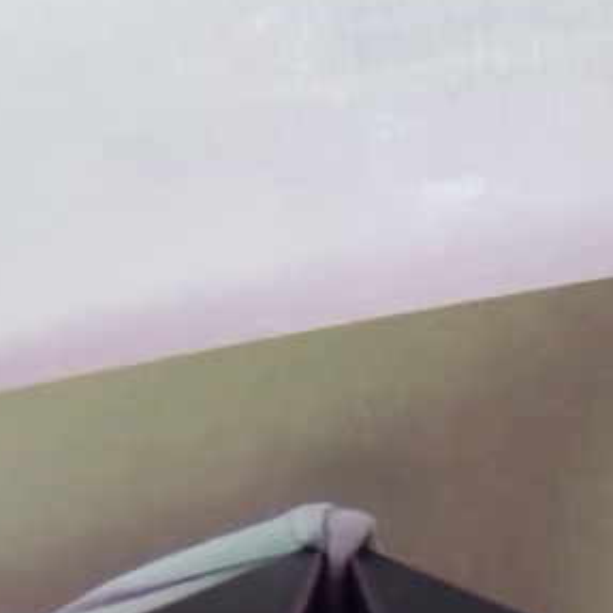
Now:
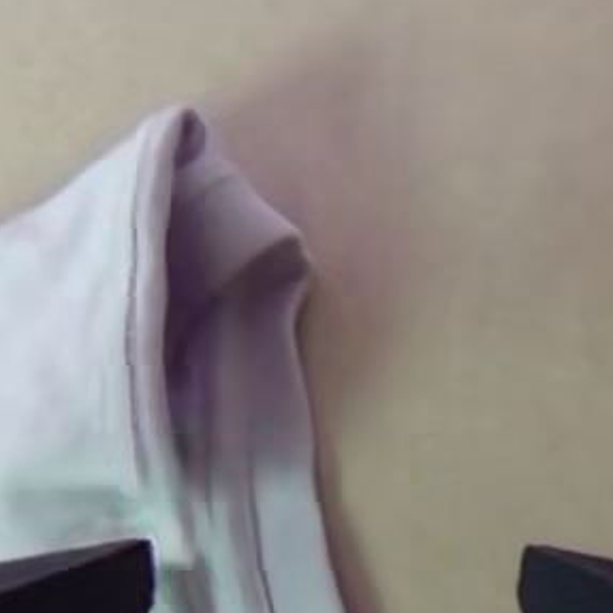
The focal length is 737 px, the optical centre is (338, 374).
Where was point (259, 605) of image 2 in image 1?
out of view
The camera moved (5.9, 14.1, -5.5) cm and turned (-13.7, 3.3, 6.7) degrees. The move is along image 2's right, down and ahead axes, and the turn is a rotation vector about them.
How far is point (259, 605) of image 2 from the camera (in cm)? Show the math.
In image 1: out of view, so can't triangulate
Estimated depth ≈ 17.2 cm
